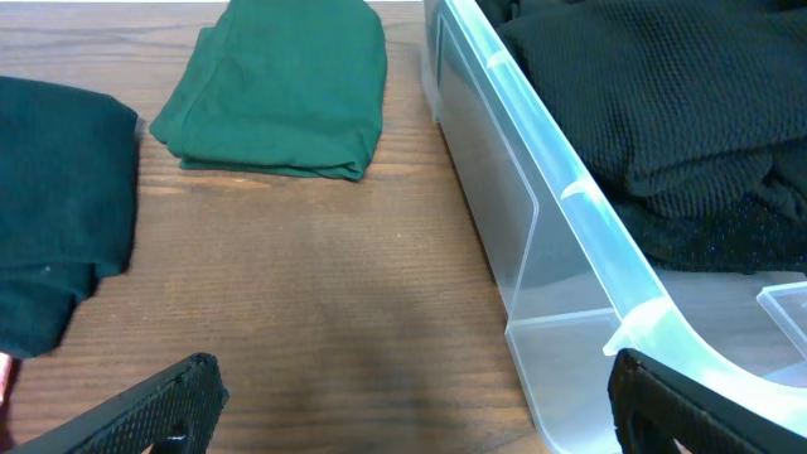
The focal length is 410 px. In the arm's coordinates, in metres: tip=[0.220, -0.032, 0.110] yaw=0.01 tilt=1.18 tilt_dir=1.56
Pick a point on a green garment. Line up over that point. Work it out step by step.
Green garment: pixel (284, 82)
Going straight down, the gripper lands: below the picture
Offset right in the picture ~ -0.097 m
Offset up in the picture ~ 0.275 m
Picture right, in the arm's axes = (cos(yaw), sin(yaw)) = (cos(0.01), sin(0.01)) = (1.000, 0.010)
Picture up, in the arm's axes = (-sin(yaw), cos(yaw)) = (-0.010, 1.000)
Move = offset right * picture right + offset up * picture up = -0.097 * (1.000, 0.010) + 0.275 * (-0.010, 1.000) = (-0.100, 0.274) m
Target = tip + move = (0.220, -0.032) + (-0.100, 0.274) = (0.120, 0.242) m
Distance to move = sqrt((-0.100)**2 + 0.274**2) = 0.292 m
Lined up to begin with (within 0.02 m)? 0.292 >= 0.02, so no
